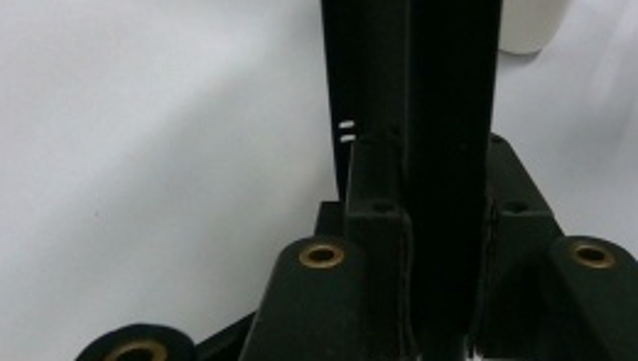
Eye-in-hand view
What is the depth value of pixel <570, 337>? ~63 mm
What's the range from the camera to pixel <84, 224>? ~224 mm
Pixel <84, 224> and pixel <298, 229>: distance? ~85 mm
